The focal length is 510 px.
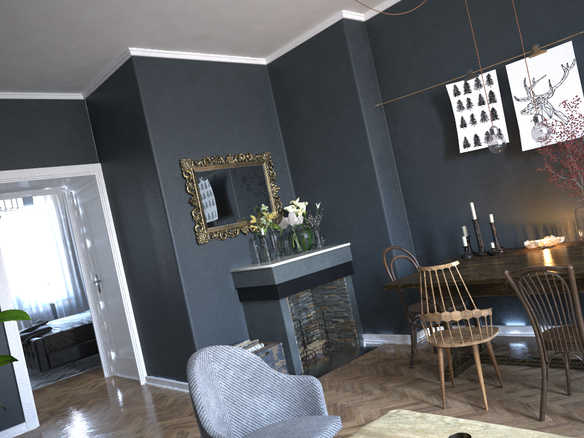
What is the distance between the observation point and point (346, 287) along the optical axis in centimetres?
483

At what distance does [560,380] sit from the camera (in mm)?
3031

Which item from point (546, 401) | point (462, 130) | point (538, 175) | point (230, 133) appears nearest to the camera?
point (546, 401)

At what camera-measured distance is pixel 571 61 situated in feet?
11.2

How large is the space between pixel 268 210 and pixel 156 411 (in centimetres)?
209

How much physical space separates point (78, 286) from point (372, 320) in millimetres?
6443

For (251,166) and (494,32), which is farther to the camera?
(251,166)

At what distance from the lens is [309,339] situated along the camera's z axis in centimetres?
510

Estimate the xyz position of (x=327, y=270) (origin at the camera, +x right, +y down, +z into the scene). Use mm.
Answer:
(327, 399, 4635)

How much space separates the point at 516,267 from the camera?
2.99 metres

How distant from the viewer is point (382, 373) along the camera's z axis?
3.86m

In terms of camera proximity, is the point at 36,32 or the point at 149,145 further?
the point at 149,145

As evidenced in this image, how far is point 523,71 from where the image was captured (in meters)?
3.64

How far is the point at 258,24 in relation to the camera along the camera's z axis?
434 centimetres

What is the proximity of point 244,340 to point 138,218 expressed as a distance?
59.0 inches

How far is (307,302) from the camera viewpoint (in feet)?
16.9

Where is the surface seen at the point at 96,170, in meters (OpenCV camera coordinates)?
(-1.96, -0.56, 5.07)

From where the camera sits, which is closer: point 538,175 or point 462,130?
point 538,175

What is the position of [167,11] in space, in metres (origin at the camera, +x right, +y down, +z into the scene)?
(-0.92, -1.60, 3.75)

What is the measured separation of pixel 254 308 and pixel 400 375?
1442 mm

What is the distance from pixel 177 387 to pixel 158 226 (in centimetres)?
149

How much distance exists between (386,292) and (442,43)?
7.19 feet

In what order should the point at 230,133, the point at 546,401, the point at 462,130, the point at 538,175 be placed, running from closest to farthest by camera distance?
the point at 546,401 < the point at 538,175 < the point at 462,130 < the point at 230,133
